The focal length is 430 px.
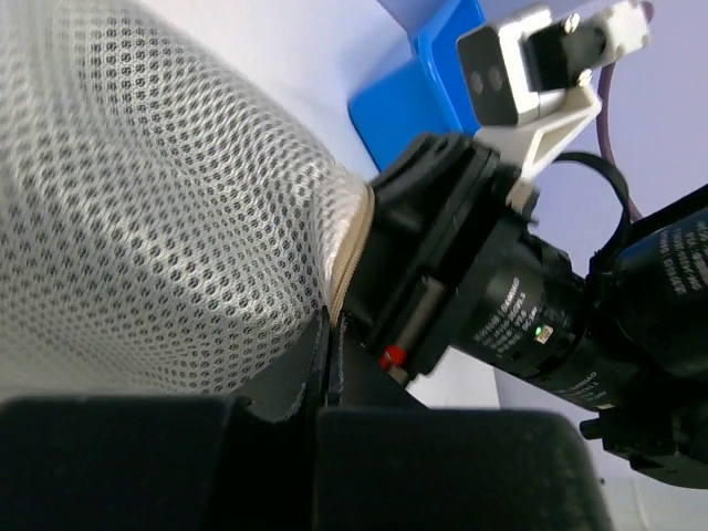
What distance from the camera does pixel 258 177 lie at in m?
0.154

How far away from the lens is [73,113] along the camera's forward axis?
0.139 metres

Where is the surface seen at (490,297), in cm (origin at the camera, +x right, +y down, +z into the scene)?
(5.3, 1.1, 16.5)

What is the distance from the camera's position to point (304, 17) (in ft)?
1.623

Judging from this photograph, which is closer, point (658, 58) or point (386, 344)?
point (386, 344)

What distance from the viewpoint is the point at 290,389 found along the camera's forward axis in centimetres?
8.1

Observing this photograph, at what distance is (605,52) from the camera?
0.505ft

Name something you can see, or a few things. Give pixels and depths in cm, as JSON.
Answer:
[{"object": "small green light", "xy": [538, 331], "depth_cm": 17.4}]

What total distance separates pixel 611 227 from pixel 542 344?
2.236 ft

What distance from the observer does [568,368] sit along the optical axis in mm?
183

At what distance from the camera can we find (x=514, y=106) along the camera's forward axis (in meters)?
0.166

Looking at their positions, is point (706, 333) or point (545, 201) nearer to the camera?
point (706, 333)

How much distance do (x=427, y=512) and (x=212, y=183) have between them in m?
0.143

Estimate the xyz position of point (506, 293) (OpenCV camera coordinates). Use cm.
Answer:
(5.9, 1.0, 16.7)

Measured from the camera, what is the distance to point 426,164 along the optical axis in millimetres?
159

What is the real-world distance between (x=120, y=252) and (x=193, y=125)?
5.2cm

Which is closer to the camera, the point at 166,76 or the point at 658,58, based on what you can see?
the point at 166,76
